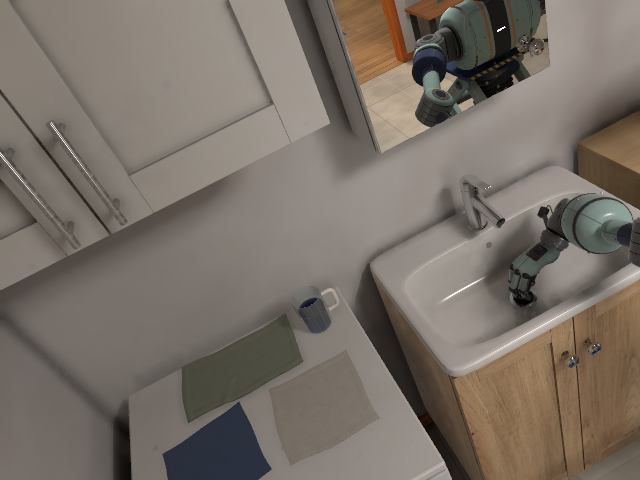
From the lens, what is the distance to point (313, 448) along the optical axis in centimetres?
103.2

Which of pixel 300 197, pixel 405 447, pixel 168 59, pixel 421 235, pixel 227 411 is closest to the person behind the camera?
pixel 168 59

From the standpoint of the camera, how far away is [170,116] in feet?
2.436

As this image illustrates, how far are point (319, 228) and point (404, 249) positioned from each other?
24.3 cm

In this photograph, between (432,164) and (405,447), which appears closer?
(405,447)

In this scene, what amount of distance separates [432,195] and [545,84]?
15.49 inches

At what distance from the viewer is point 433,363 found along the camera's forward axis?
1.210 m

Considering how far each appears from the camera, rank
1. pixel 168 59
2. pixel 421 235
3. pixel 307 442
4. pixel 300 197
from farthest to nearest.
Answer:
pixel 421 235 > pixel 300 197 > pixel 307 442 > pixel 168 59

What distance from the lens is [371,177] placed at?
1.295 meters

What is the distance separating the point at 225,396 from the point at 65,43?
823 mm

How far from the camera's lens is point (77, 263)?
3.787 feet

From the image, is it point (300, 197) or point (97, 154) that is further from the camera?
point (300, 197)

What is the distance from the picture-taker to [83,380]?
131.8cm

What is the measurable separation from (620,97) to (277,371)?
1.174 meters

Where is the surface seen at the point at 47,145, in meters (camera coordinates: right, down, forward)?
(-0.365, -0.127, 0.701)

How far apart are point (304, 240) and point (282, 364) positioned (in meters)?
0.311

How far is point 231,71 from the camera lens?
0.739 metres

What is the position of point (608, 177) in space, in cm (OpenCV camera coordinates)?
(76.8, -16.6, 139.3)

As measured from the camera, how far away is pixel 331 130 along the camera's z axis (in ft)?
3.919

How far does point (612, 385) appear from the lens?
4.394ft

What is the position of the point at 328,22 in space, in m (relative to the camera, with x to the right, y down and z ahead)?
(0.016, -0.404, 0.971)

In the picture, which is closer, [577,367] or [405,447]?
[405,447]

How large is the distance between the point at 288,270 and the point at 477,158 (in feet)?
1.891
